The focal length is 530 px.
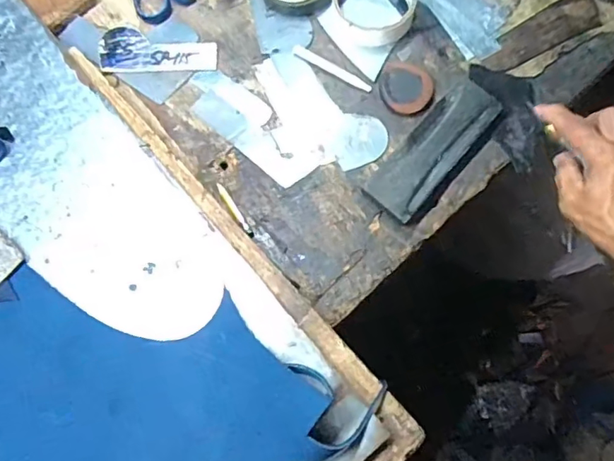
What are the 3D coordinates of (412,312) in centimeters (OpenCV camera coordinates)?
(25.0, 19.4, 128.3)

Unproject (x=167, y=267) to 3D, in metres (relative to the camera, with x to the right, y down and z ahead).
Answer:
(-0.123, 0.033, 0.467)

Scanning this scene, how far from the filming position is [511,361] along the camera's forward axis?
1280mm

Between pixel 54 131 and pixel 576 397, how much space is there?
1.256 meters

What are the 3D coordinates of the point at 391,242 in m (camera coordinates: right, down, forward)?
(0.077, 0.011, 0.493)

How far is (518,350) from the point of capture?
1286 mm

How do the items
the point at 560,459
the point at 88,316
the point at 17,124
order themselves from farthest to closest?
1. the point at 560,459
2. the point at 17,124
3. the point at 88,316

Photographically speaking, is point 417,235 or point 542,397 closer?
point 417,235

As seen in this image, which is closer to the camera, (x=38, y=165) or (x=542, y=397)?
(x=38, y=165)

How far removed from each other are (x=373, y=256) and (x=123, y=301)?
0.226m

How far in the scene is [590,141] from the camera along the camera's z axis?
43.3cm

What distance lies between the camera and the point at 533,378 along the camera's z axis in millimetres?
1274

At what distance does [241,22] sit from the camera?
1.856ft

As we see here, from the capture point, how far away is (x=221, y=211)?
47.7cm

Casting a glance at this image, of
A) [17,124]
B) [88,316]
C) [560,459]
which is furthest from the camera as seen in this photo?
[560,459]

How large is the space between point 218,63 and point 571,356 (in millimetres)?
1132

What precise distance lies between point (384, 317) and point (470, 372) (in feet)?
0.762

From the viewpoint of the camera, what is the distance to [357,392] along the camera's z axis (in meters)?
0.419

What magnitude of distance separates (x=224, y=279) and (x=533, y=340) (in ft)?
3.484

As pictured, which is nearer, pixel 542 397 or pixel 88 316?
pixel 88 316

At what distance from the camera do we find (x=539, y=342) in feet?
4.248

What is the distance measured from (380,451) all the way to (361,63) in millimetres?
362

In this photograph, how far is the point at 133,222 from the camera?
1.581ft
